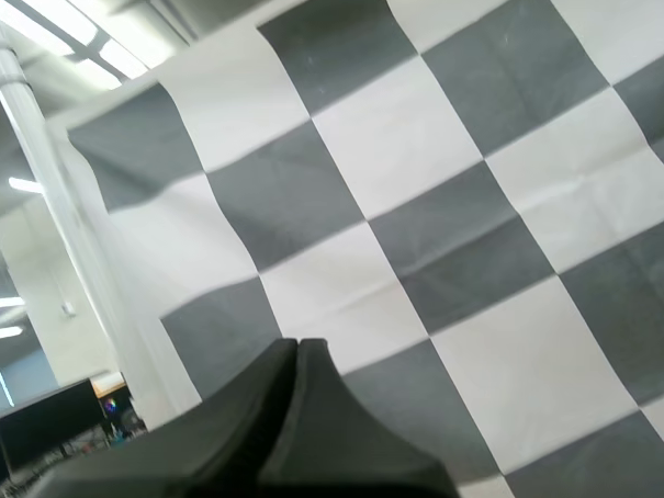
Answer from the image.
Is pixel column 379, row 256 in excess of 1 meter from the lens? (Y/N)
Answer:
N
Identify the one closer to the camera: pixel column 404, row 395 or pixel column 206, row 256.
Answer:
pixel column 404, row 395
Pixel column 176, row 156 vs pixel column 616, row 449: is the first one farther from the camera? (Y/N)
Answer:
Y
